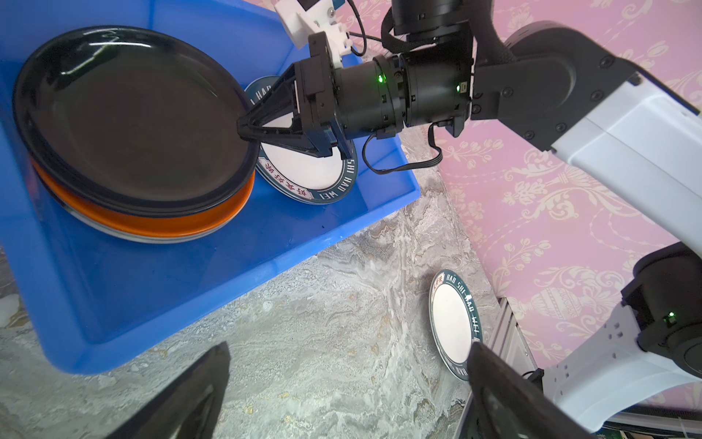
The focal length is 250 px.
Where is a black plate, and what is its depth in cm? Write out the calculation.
Location: (128, 114)
Edge pixels: (116, 212), (154, 31)
Size in the image = sqrt((154 - 116)**2 + (212 - 31)**2) = 185 px
Actual size ~ 14.9 cm
Distance from the camera = focal length * actual size / size in the image = 250 * 14.9 / 185 = 20.1 cm
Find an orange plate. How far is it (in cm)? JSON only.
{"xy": [170, 224], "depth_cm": 19.4}
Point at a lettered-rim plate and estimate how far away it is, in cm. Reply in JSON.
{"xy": [454, 322], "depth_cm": 47.7}
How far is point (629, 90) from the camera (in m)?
0.146
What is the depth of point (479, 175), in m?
0.672
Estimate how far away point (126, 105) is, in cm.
19.5
